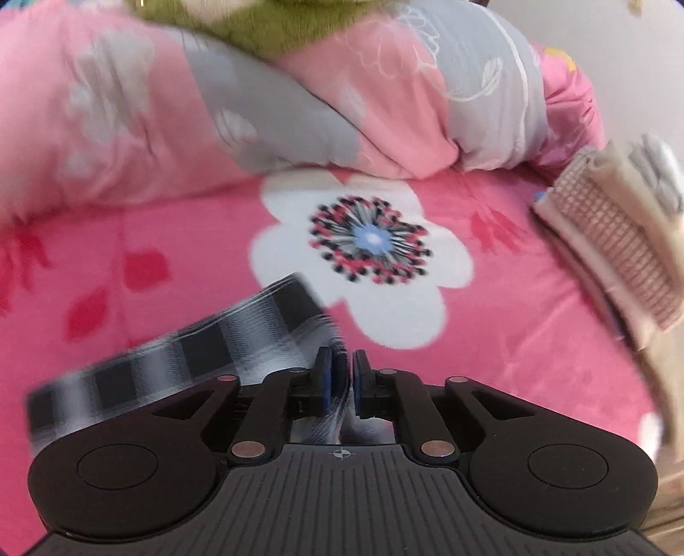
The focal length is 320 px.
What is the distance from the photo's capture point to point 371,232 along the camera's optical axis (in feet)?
1.134

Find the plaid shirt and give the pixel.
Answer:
[205, 342]

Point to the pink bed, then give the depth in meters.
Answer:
(513, 342), 0.305 meters

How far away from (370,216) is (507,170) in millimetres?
386

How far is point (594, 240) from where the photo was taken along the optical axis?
36.4 centimetres

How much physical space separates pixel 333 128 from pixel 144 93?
191mm

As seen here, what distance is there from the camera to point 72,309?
0.673 ft

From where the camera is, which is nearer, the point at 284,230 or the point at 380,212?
the point at 284,230

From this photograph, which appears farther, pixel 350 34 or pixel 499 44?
pixel 499 44

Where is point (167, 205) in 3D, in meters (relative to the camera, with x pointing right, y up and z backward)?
(-0.182, 0.080, -0.291)

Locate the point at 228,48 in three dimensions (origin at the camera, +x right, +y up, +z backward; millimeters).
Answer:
(-102, 208, -217)

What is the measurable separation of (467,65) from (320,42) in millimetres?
171

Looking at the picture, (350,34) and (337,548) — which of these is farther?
(350,34)

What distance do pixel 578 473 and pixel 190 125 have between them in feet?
1.070

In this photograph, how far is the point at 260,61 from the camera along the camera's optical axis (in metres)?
0.237

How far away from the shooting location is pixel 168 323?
232 millimetres

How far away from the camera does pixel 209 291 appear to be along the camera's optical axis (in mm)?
259

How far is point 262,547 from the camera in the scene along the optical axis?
35 millimetres

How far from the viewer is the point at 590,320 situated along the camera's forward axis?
371mm
